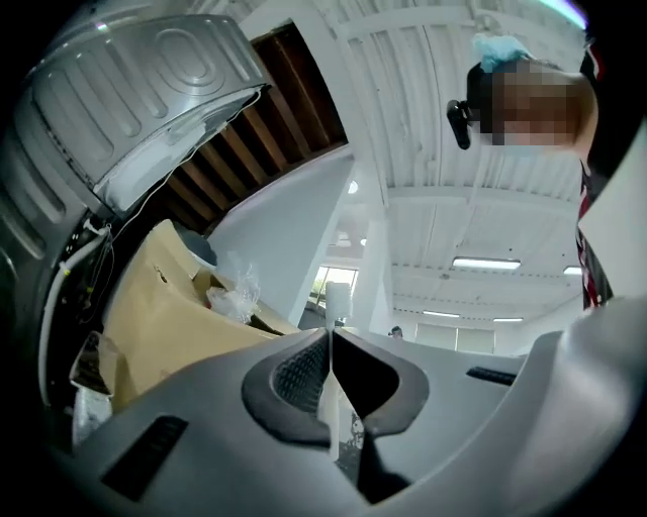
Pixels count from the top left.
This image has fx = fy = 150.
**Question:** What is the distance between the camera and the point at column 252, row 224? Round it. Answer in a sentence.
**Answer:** The camera is 1.4 meters from the point at column 252, row 224.

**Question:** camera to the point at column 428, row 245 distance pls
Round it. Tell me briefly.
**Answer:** 2.3 meters, roughly.

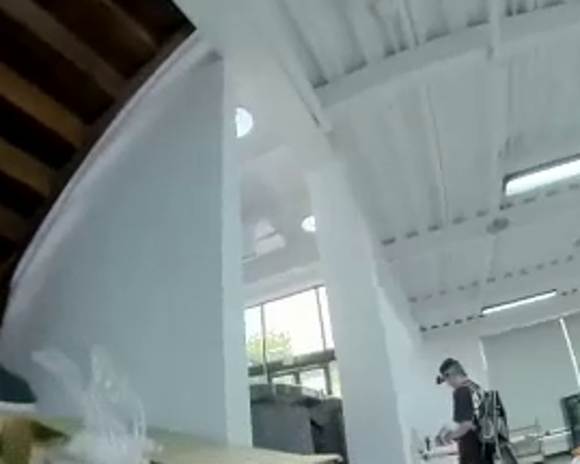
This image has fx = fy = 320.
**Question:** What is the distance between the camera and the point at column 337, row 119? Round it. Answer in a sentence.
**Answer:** The camera is 1.9 meters from the point at column 337, row 119.

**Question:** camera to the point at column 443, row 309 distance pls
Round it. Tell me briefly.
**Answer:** 4.4 meters, roughly.

